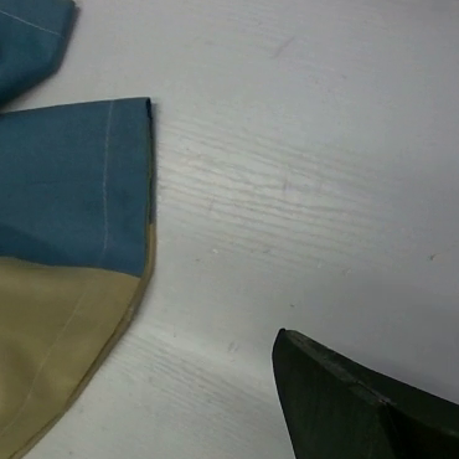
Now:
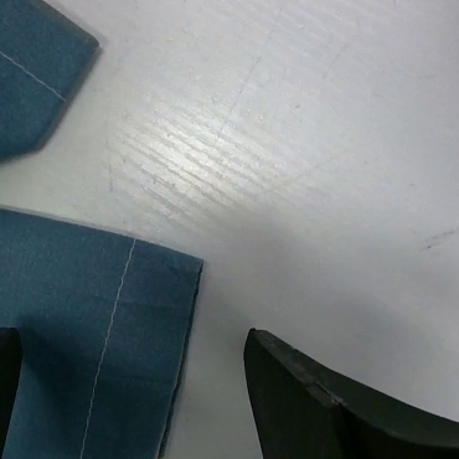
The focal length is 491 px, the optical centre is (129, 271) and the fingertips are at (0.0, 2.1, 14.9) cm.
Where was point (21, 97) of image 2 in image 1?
[40, 41]
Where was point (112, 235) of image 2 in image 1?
[99, 102]
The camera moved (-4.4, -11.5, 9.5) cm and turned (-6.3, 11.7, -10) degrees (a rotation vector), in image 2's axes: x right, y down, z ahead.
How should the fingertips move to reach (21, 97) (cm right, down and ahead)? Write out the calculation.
Match in image 1: (40, 41)
Lens distortion: small
With the camera's turn undone = (40, 41) rotated by (6.3, -11.7, 10) degrees = (-25, -67)
Disparity in y = -67 - 97 = -164 px
Pixels from centre = -67 - 271 = -338 px
Depth = (focal length * move down - pixels from centre * move ahead) / disparity = (491 * (-11.5) - (-338) * 9.5) / (-164) = (-5646.5 - (-3211)) / (-164) = -2435.5 / (-164) = 14.9 cm
Right of the camera = (x - centre x) * depth / focal length = (21 - 129) * 14.9 / 491 = -3.3 cm
Down from the camera = (y - centre y) * depth / focal length = (97 - 271) * 14.9 / 491 = -5.3 cm
From the fingertips = (right, down, depth) - fingertips = (-3.3, -5.3, 14.9) - (0.0, 2.1, 14.9) = (-3.3, -7.4, 0.0) cm
Is that point where the fingertips would close? no
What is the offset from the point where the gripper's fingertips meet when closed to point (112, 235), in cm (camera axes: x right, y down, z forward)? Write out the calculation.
Match in image 1: (99, 102)
Lens distortion: small
With the camera's turn undone = (99, 102) rotated by (6.3, -11.7, 10) degrees = (30, 21)
Disparity in y = 21 - 235 = -214 px
Pixels from centre = 21 - 271 = -250 px
Depth = (focal length * move down - pixels from centre * move ahead) / disparity = (491 * (-11.5) - (-250) * 9.5) / (-214) = (-5646.5 - (-2375)) / (-214) = -3271.5 / (-214) = 15.3 cm
Right of the camera = (x - centre x) * depth / focal length = (112 - 129) * 15.3 / 491 = -0.5 cm
Down from the camera = (y - centre y) * depth / focal length = (235 - 271) * 15.3 / 491 = -1.1 cm
From the fingertips = (right, down, depth) - fingertips = (-0.5, -1.1, 15.3) - (0.0, 2.1, 14.9) = (-0.5, -3.2, 0.4) cm
Is that point where the fingertips would close? no
